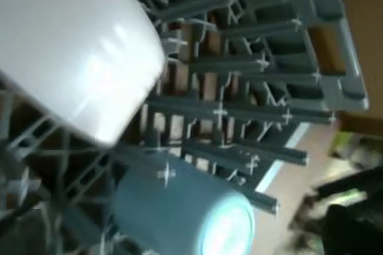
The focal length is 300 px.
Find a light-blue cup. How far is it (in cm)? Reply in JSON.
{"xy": [178, 211], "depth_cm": 18.4}
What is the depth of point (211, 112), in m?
0.202
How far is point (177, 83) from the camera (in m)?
0.282
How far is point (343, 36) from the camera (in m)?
0.274
